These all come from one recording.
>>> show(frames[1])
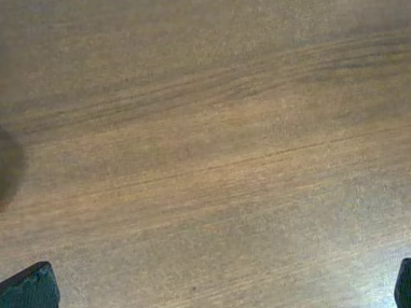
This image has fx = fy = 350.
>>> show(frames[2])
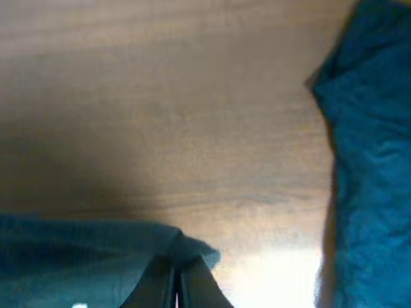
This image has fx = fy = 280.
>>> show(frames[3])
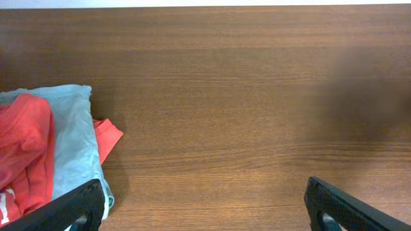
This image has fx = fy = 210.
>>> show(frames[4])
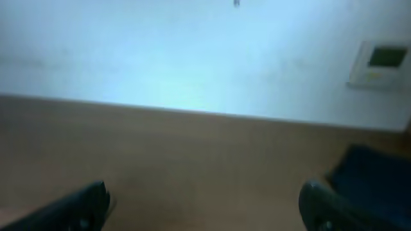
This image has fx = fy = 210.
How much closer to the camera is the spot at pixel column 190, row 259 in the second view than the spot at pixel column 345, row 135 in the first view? 25.1 centimetres
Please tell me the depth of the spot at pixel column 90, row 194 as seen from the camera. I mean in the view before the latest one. around 8.5 centimetres
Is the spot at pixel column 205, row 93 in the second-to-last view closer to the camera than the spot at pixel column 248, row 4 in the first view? no
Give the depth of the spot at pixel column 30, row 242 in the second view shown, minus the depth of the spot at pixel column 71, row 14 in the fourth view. -26.2 centimetres
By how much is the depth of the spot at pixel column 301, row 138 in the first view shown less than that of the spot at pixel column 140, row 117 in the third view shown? 7.1 centimetres
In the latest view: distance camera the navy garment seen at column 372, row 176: around 43.8 centimetres
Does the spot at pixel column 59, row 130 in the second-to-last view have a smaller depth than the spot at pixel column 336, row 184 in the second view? yes
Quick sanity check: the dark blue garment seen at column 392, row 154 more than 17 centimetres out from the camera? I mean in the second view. yes
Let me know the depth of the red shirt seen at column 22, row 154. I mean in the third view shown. around 27.2 centimetres
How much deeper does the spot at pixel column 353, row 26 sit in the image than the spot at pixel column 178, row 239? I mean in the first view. around 5.6 centimetres
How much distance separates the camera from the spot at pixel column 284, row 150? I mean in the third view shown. around 37.4 centimetres
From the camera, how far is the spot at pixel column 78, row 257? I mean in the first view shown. around 29.9 centimetres
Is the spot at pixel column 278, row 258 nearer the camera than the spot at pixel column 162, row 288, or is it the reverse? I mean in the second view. the spot at pixel column 162, row 288
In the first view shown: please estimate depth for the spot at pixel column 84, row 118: around 33.2 centimetres
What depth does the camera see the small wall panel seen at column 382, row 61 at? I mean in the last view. around 53.6 centimetres
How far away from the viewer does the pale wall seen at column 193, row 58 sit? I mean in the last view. around 61.9 centimetres
